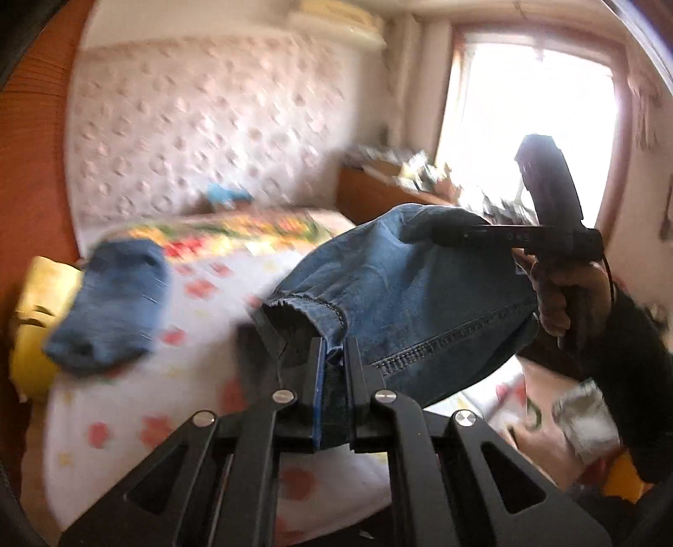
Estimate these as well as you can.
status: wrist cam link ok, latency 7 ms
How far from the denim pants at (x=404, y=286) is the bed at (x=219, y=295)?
0.319m.
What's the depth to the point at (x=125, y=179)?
1.367m.
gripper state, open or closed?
Nearly closed
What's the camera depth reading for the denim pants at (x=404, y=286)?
0.171m.
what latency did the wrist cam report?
7 ms
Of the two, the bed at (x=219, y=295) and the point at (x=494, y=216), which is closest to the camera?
The bed at (x=219, y=295).
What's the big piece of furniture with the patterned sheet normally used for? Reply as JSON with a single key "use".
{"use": "sleeping"}
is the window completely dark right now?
No, bright light is coming through it.
